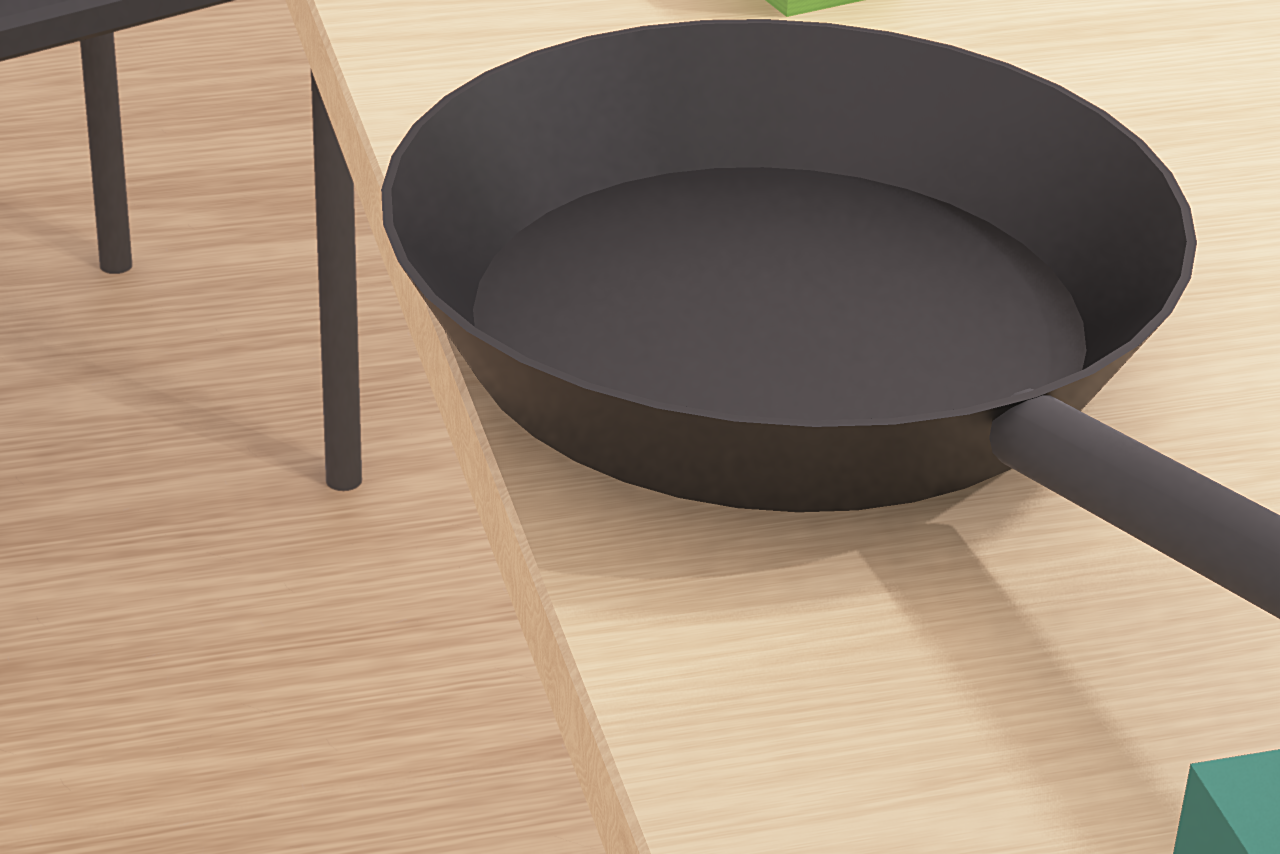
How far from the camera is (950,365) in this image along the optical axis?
823 mm

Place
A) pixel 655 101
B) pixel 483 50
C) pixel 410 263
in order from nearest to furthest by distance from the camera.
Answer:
pixel 410 263 < pixel 655 101 < pixel 483 50

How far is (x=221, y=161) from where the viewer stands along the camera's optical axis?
8.324 feet

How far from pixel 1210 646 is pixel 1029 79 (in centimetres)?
23.9

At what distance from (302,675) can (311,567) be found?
0.12m

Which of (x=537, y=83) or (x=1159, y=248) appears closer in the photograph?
(x=1159, y=248)

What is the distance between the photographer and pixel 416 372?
7.407ft

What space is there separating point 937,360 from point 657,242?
105mm

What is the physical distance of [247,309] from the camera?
7.640 feet

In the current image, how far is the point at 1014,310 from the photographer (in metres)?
0.85

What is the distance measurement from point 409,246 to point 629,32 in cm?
14.3

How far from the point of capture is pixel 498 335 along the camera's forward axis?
828 millimetres

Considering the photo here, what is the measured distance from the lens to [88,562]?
6.671 ft

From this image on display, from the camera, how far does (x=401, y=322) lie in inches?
91.33

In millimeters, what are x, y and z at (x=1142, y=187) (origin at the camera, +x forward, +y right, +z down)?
(846, 153, -73)

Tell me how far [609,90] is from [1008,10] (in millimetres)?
201

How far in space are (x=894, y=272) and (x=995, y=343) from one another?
48mm

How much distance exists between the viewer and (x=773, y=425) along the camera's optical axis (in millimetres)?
722

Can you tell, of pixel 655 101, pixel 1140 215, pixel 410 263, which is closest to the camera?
pixel 410 263

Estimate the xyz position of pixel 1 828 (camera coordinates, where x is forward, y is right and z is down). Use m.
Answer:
(1.797, -0.414, 0.260)

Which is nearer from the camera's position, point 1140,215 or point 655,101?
point 1140,215

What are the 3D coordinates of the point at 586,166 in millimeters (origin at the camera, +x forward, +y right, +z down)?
(900, -17, -85)
